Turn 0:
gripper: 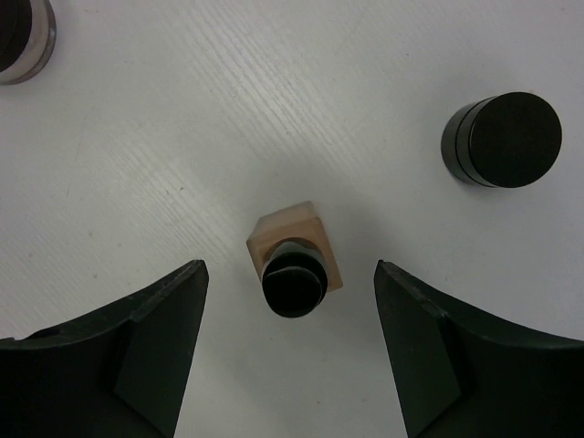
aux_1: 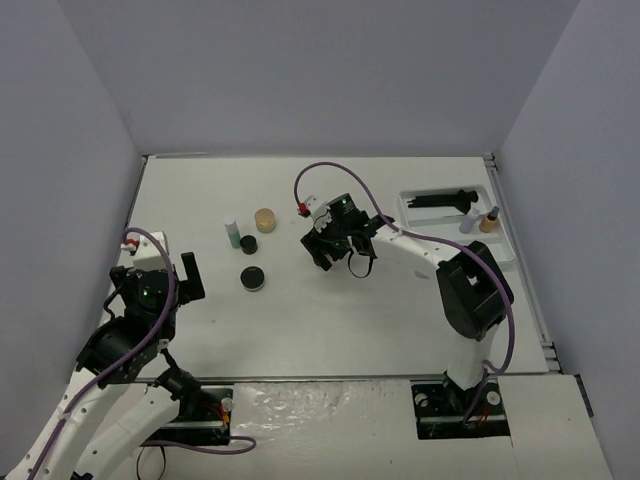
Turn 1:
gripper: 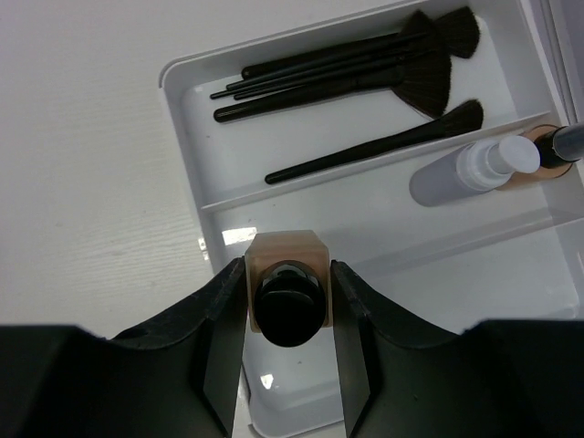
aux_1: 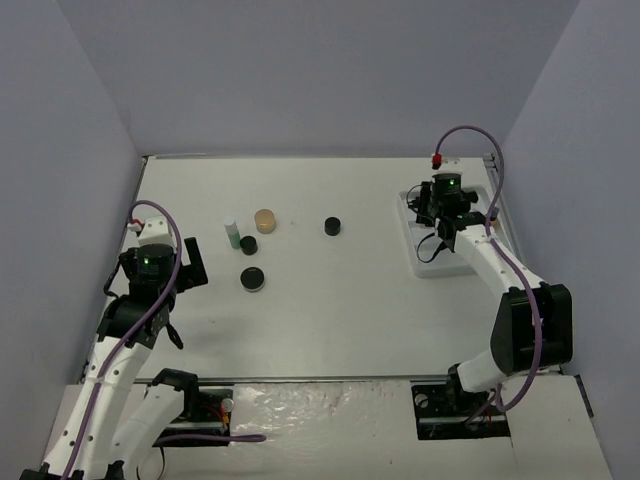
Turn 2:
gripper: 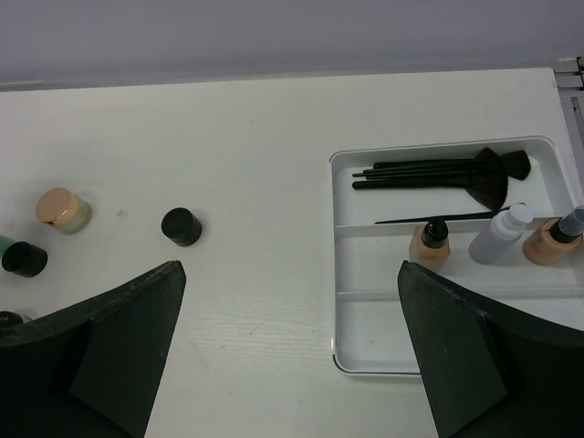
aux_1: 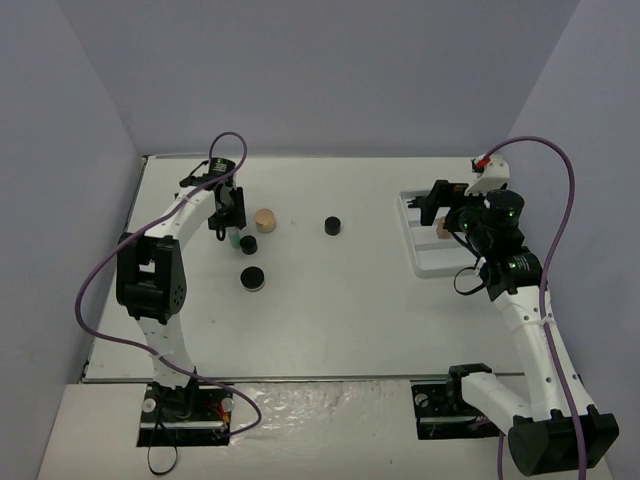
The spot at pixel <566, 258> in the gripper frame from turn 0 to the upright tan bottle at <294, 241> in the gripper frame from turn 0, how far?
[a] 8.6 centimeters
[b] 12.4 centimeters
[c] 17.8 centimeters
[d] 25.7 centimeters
c
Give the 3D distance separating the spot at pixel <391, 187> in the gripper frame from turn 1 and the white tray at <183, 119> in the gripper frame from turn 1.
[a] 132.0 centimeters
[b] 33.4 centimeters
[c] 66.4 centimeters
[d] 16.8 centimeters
d
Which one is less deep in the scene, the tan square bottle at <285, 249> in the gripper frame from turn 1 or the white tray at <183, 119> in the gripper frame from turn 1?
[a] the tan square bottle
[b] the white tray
a
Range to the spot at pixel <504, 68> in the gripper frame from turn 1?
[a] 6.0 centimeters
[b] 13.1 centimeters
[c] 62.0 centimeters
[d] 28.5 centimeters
d
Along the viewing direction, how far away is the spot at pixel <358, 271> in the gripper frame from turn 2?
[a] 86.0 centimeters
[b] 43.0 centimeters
b
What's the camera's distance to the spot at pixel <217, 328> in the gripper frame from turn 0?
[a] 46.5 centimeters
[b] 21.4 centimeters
b
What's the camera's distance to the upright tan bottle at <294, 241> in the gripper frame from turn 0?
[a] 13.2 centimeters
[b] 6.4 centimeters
a
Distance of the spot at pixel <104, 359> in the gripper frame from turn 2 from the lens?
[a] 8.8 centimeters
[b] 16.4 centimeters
a
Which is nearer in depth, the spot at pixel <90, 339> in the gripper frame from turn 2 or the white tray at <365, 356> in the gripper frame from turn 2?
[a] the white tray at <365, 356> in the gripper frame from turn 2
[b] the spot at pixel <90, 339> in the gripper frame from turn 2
b
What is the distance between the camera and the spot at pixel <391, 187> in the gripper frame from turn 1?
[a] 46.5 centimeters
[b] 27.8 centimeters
b
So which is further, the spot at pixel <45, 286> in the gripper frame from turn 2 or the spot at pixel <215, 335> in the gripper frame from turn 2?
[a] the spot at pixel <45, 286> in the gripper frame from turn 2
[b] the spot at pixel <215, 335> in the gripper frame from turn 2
a
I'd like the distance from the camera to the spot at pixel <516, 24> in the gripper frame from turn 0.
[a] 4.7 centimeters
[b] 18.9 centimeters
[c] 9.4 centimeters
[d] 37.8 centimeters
b
